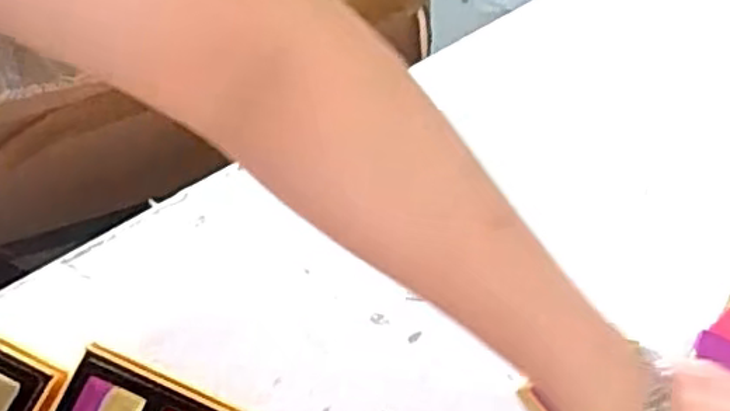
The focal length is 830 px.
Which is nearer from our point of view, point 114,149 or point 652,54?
point 652,54

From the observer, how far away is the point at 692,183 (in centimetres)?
48.8

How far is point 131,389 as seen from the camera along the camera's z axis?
43.8 centimetres

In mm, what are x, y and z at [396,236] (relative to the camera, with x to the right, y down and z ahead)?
(13, 12, 328)

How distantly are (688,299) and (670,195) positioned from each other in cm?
6.5

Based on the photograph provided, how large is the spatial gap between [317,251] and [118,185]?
0.228 metres

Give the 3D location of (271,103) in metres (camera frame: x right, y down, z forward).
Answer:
(-0.032, -0.035, 0.283)

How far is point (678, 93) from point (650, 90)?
0.018m

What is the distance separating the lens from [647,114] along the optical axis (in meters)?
0.502

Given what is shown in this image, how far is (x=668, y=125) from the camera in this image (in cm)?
50.1

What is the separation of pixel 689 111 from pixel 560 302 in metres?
0.226

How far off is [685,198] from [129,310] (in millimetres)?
334

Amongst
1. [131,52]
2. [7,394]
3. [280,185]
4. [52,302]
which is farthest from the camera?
[52,302]

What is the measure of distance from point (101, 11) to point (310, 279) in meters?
0.263

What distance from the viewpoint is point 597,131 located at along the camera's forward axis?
1.655ft

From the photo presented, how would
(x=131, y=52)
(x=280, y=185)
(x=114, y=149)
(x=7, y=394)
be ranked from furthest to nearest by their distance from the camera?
(x=114, y=149) > (x=7, y=394) > (x=280, y=185) > (x=131, y=52)

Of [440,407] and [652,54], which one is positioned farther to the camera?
[652,54]

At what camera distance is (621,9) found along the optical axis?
517mm

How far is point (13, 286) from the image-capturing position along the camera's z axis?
0.488m

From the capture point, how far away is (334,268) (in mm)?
482

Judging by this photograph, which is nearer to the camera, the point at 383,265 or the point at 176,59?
the point at 176,59

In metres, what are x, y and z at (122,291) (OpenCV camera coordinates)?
(-0.140, 0.050, 0.487)

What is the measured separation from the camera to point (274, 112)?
0.293 m
